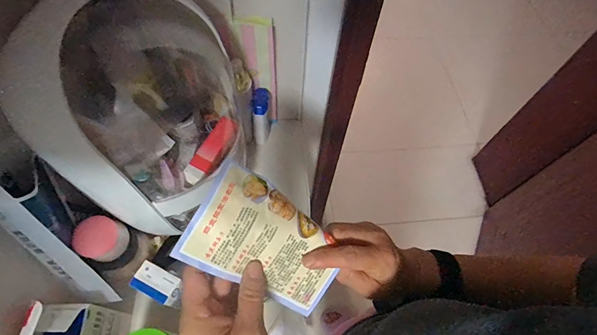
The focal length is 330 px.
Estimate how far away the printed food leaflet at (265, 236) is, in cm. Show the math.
Opposite edges: (200, 205), (331, 284)
Actual span ≈ 13.1 cm
Span in the image = sqrt((331 - 200)^2 + (284 - 205)^2) = 153 px
Distance = focal length * actual span / span in the image = 330 * 13.1 / 153 = 28.3 cm
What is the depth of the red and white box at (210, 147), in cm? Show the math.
Opposite edges: (233, 121), (189, 184)
Actual span ≈ 11.0 cm
Span in the image = sqrt((233 - 189)^2 + (184 - 121)^2) = 77 px
Distance = focal length * actual span / span in the image = 330 * 11.0 / 77 = 47.1 cm
